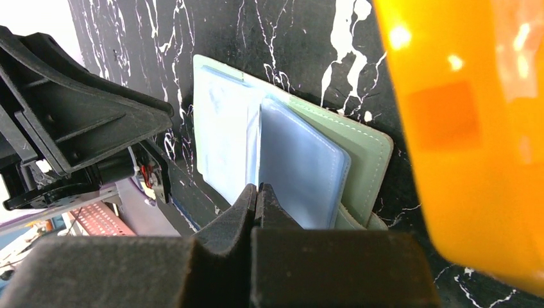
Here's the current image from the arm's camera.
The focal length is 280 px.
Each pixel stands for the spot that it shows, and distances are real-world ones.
[INFO] direct distance the spot at pixel column 150, row 38–the spot at pixel column 9, row 101: 13cm
[INFO] est. distance the spot at pixel column 305, row 179 to the spot at pixel column 362, row 263: 11cm
[INFO] deeper object, the spot at pixel column 362, row 263 vs the spot at pixel column 150, row 38: The spot at pixel column 150, row 38
[INFO] estimated 3D distance, the spot at pixel column 311, row 74 to the spot at pixel column 370, row 179: 6cm
[INFO] depth excess of the spot at pixel column 9, row 101 over the spot at pixel column 311, row 74: 4cm
[INFO] deeper object, the spot at pixel column 305, row 179 vs the spot at pixel column 42, row 54: The spot at pixel column 42, row 54
[INFO] camera range to the spot at pixel column 370, row 179: 13cm
